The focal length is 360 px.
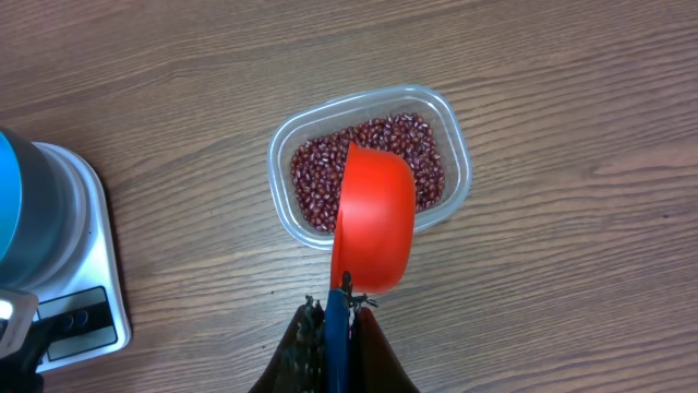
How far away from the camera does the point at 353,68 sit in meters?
0.375

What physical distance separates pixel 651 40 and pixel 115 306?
0.595 metres

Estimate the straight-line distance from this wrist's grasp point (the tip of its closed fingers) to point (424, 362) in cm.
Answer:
27.1

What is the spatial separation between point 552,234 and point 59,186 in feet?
1.486

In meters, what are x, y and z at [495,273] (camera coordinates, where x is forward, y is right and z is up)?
(0.335, 0.142, -0.075)

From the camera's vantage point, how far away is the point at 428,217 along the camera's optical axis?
0.918 ft

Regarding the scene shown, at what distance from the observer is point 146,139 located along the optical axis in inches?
14.70

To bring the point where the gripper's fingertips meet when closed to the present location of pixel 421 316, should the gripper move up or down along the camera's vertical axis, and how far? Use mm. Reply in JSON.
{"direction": "down", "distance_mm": 79}

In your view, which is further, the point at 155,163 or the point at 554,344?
the point at 155,163

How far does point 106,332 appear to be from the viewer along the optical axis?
1.077ft

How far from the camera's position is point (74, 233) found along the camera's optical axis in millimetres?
324

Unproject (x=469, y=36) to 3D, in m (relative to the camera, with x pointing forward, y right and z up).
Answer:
(0.374, 0.131, 0.168)

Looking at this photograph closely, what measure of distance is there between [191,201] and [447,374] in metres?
0.299

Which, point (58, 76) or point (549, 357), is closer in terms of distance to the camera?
point (549, 357)

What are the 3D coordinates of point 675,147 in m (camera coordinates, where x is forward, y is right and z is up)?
(0.345, 0.324, 0.046)

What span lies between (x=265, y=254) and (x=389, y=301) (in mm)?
129

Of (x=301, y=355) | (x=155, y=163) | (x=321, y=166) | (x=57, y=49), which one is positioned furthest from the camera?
(x=57, y=49)

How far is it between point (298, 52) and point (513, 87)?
22.8cm

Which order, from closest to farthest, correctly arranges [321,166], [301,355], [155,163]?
[301,355]
[321,166]
[155,163]

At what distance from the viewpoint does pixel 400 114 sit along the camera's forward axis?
318mm

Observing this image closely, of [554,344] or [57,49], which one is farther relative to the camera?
[57,49]

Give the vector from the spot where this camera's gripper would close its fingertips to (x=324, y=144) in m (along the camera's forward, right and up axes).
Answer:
(0.227, -0.019, 0.080)

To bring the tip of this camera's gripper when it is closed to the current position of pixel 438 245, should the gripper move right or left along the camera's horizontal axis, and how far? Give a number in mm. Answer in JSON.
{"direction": "right", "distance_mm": 90}

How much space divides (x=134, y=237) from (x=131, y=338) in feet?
0.323

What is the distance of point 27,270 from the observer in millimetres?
294

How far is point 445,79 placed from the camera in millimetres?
368

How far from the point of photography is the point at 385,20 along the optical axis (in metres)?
0.382
